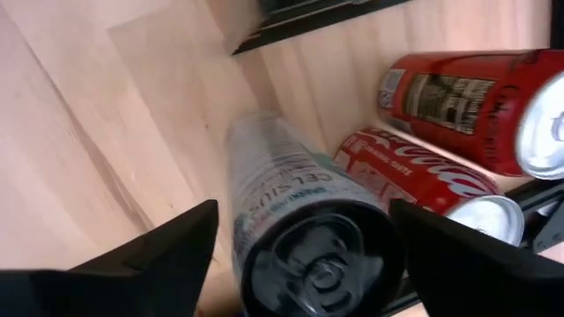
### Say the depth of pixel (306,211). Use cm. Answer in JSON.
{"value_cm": 8.3}

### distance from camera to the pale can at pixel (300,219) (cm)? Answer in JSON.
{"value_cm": 8.4}

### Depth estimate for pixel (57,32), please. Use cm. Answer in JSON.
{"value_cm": 18.1}

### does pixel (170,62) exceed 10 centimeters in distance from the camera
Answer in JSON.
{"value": true}

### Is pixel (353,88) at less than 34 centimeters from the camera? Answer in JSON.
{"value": true}

